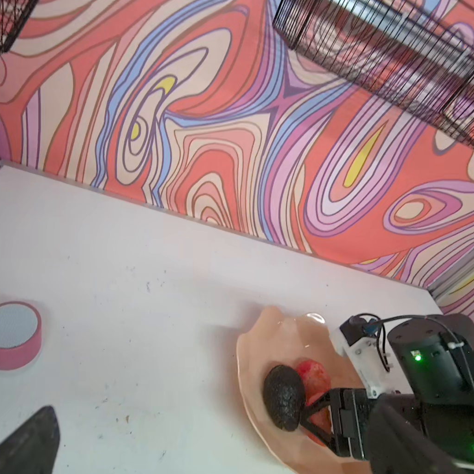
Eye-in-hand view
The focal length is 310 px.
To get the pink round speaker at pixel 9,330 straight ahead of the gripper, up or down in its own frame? down
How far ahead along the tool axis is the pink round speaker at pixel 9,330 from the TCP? ~0.214 m
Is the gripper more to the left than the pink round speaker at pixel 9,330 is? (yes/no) no
